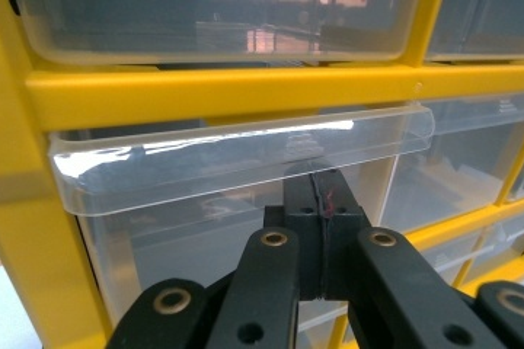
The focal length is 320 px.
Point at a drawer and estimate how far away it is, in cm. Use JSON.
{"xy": [246, 157], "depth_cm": 7.6}
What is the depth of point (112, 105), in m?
0.073
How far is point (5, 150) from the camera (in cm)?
6.5
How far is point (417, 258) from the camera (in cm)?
6.7
